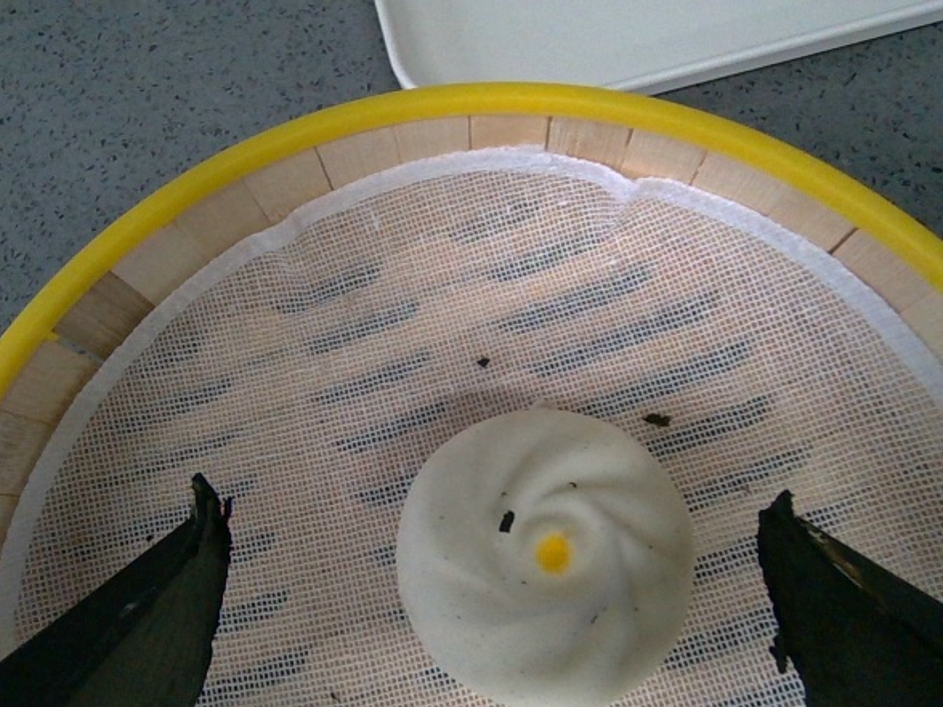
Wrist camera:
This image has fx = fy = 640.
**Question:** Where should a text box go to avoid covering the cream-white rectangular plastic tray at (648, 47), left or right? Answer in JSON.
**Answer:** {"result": "left"}

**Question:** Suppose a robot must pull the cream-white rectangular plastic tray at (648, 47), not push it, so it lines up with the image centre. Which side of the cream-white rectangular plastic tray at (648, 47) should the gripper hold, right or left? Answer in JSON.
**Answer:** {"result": "left"}

